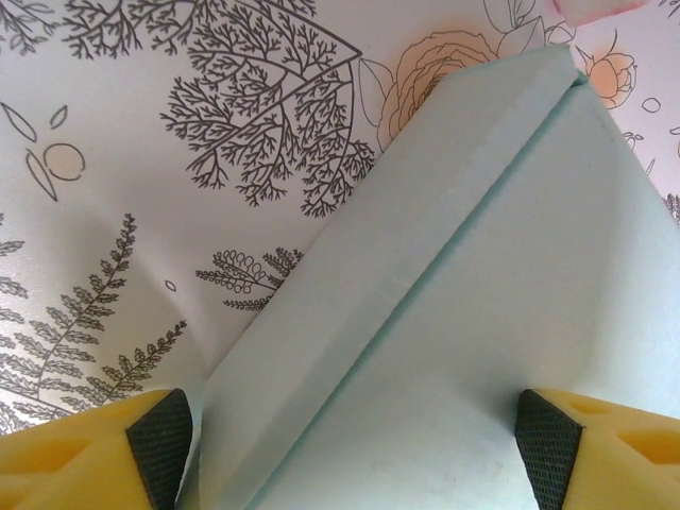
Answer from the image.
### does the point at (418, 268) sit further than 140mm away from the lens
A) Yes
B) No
B

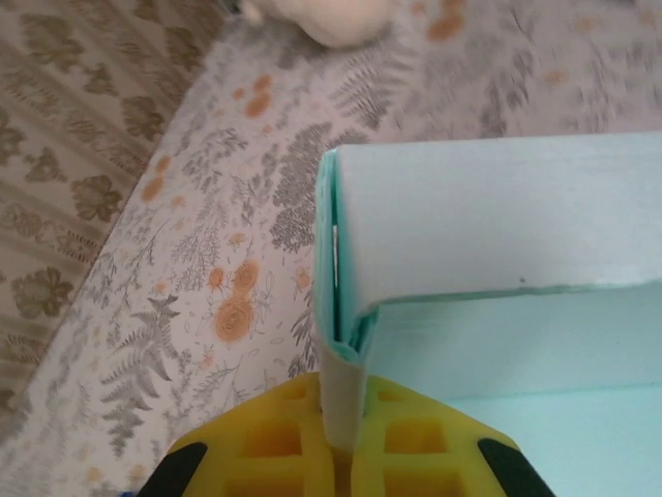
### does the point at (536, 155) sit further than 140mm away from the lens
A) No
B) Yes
A

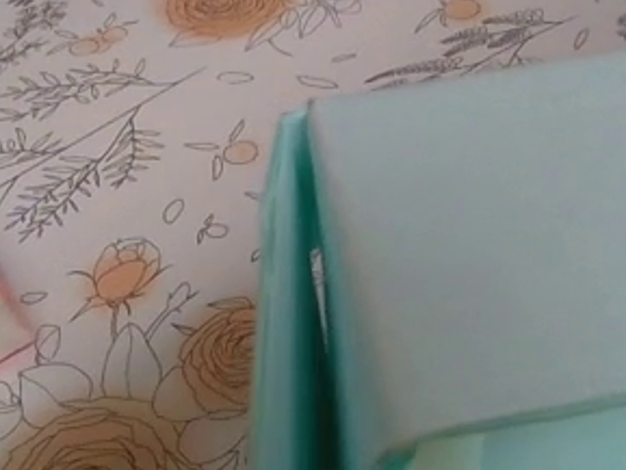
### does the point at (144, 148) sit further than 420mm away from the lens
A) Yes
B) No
B

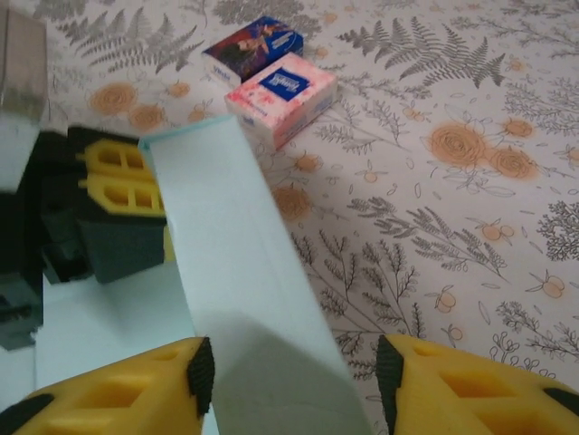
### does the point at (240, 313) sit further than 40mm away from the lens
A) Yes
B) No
A

